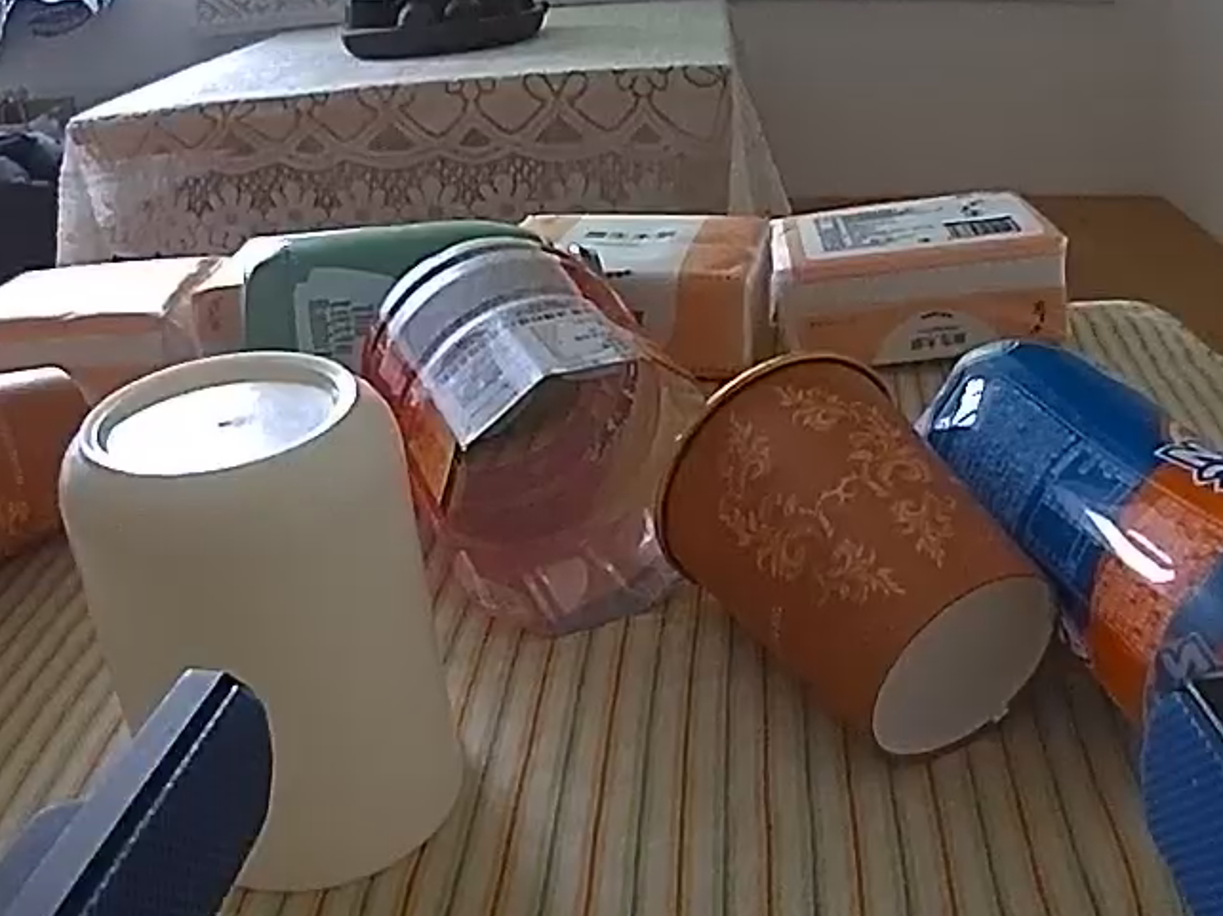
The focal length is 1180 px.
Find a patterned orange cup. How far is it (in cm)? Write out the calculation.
Location: (806, 503)
Edge pixels: (707, 405), (1013, 697)
Span in pixels = √((1013 - 707)² + (697 - 405)²) = 423 px
True span ≈ 10.3 cm
Distance from the camera = focal length · true span / span in pixels = 1180 · 10.3 / 423 = 28.7 cm
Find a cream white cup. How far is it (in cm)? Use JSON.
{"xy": [235, 503], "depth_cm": 19.6}
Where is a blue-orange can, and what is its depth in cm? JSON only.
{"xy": [1166, 547], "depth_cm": 22.9}
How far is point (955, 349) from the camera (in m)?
0.456
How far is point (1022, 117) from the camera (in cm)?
181.0
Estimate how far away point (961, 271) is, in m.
0.446
